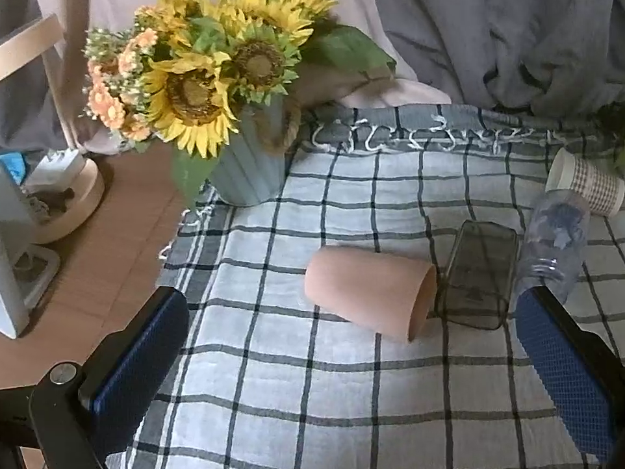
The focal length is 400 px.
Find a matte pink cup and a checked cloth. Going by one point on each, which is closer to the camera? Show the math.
Matte pink cup: at (386, 293), depth ≈ 31.0 cm
Checked cloth: at (299, 443), depth ≈ 26.7 cm
Compare the depths: 26.7 < 31.0
Closer: checked cloth
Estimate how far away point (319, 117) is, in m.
0.569
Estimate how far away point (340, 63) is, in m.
0.430
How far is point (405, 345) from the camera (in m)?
0.334
